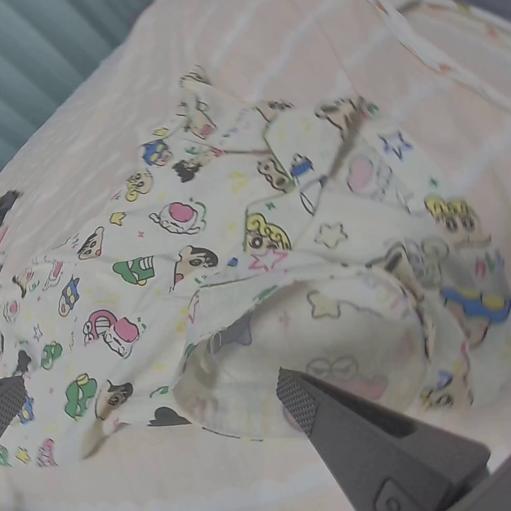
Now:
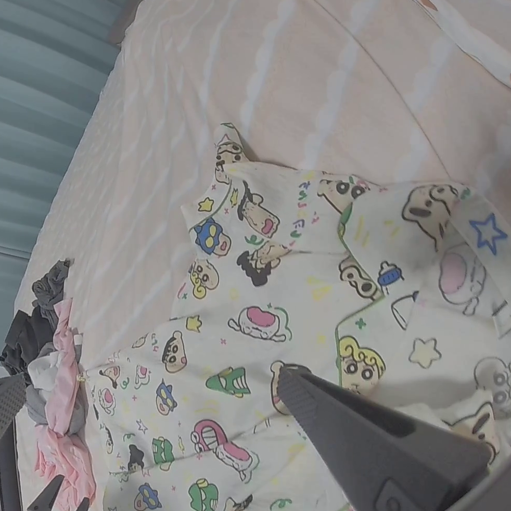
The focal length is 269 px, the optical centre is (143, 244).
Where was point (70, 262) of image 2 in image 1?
[19, 194]
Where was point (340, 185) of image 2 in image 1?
[272, 103]
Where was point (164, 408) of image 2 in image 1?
[65, 308]
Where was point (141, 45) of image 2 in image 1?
[154, 15]
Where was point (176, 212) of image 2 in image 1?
[133, 140]
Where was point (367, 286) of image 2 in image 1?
[281, 181]
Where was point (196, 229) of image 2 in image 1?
[146, 146]
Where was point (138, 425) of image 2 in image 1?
[35, 332]
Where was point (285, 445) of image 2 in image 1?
[176, 316]
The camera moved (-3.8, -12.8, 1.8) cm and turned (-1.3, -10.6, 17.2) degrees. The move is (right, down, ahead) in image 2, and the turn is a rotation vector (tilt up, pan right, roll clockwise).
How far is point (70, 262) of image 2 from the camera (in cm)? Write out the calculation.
In image 1: (19, 194)
Lens distortion: too large to triangulate
Estimated depth ≈ 82.0 cm
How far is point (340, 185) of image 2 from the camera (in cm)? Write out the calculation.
In image 1: (272, 103)
Lens distortion: too large to triangulate
Estimated depth ≈ 17.8 cm
